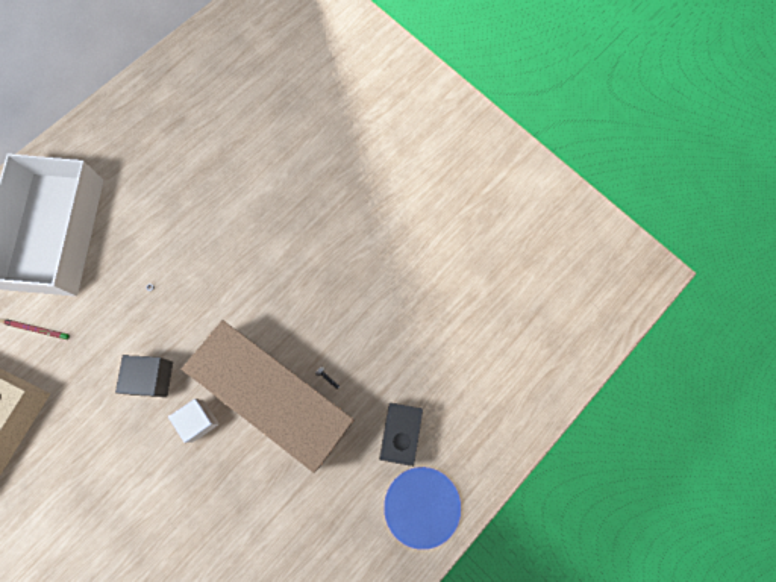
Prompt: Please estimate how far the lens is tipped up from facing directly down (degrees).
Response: 14 degrees

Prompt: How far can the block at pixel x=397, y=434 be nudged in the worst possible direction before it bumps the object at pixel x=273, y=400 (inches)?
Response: 1.7 inches

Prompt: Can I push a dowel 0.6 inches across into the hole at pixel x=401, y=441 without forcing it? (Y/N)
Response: Y

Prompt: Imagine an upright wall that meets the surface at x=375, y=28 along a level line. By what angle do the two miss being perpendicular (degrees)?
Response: 0 degrees

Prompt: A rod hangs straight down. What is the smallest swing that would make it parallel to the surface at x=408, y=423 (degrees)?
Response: 90 degrees

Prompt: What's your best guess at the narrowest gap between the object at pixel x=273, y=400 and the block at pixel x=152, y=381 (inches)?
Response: 1.4 inches

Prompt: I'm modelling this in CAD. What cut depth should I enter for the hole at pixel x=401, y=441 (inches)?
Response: 0.4 inches

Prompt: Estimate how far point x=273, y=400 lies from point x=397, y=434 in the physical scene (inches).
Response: 6.7 inches

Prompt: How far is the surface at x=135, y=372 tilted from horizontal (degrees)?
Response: 0 degrees

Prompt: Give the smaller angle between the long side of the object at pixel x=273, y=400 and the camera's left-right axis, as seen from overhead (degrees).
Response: 36 degrees

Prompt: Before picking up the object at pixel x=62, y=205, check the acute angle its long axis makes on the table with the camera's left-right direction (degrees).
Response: 85 degrees

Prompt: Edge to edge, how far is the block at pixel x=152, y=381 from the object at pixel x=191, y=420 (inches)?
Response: 1.2 inches

